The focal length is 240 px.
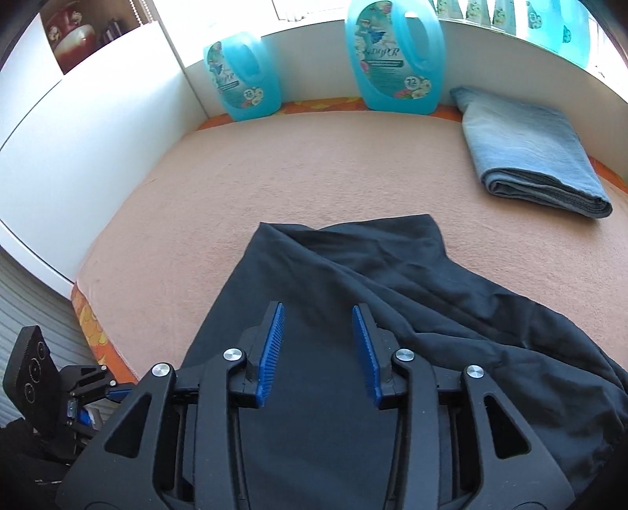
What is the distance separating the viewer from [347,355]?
0.530ft

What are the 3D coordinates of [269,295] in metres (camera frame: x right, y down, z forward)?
(-0.040, 0.041, 0.208)

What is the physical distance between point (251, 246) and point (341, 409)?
0.575ft

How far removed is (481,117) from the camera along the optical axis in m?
0.26

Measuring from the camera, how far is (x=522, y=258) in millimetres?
174

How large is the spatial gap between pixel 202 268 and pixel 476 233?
0.30m

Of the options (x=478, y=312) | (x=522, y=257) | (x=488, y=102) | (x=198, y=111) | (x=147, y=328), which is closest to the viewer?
(x=478, y=312)

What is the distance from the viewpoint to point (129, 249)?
1.093 ft

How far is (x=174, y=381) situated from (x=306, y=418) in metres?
0.12

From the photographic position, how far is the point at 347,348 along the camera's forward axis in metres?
0.17

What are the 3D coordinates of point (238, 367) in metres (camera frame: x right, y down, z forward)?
(-0.025, 0.040, 0.071)

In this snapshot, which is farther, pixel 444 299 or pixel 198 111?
pixel 198 111

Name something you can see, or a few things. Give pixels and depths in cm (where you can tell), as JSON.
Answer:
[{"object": "pants", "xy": [314, 392], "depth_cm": 15.1}, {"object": "folded blue towel", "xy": [530, 157]}]

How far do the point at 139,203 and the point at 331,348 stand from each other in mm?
497

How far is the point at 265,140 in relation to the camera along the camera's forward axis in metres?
0.40

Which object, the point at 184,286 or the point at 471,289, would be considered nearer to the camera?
the point at 471,289

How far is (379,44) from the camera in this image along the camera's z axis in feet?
0.87

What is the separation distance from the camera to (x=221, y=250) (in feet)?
0.88
